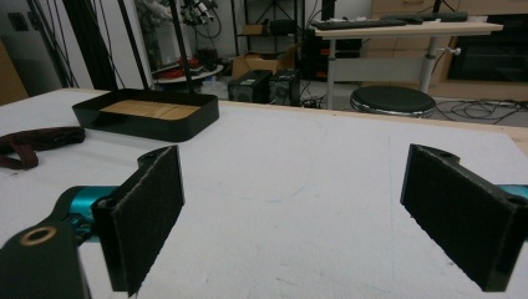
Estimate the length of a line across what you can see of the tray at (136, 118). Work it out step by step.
True span: about 20.0 cm
Opposite edges: (72, 107), (216, 120)
Apparent span = sqrt((216 - 72)^2 + (120 - 107)^2) = 145 px
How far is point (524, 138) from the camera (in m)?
0.302
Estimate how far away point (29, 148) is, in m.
0.306
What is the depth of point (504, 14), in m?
1.874
